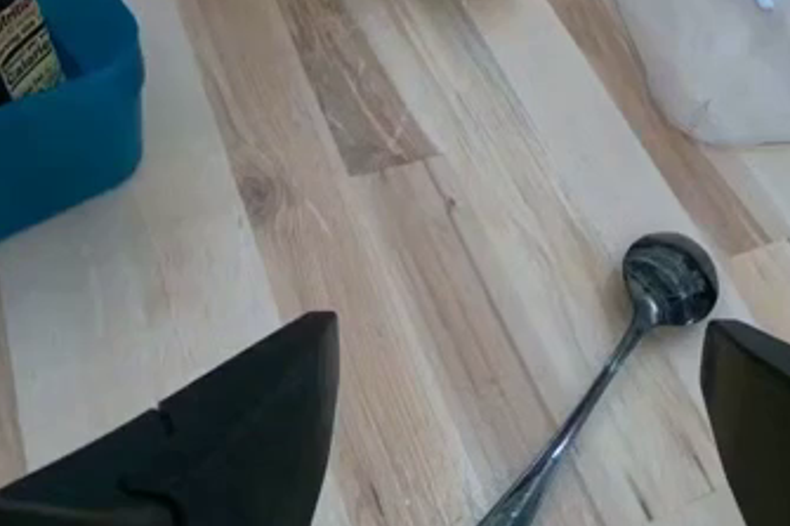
<question>From what the wrist cam shows, up or down to be dead-on the black spoon @ [595, 390]?</question>
<answer>Down</answer>
<question>am i left of the black spoon @ [595, 390]
Answer yes or no.</question>
<answer>Yes</answer>
<question>How far must the jaws travel forward to reach the level of the black spoon @ [595, 390]? Measure in m.</question>
<answer>About 0.14 meters</answer>
